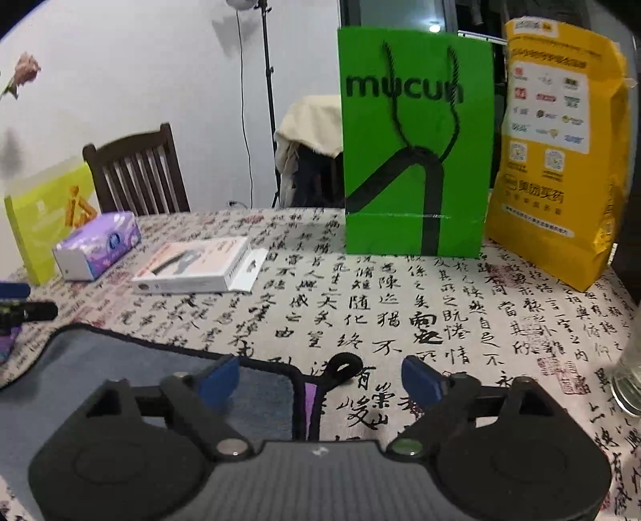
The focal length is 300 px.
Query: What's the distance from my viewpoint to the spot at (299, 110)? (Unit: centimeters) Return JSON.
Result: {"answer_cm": 101.8}
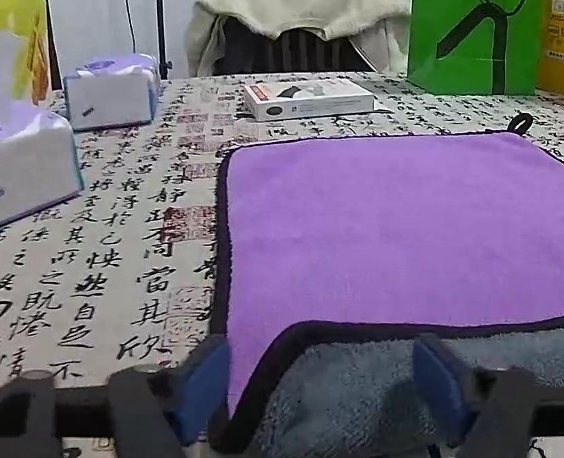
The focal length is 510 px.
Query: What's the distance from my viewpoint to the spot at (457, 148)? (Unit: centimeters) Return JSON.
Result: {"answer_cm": 42.6}
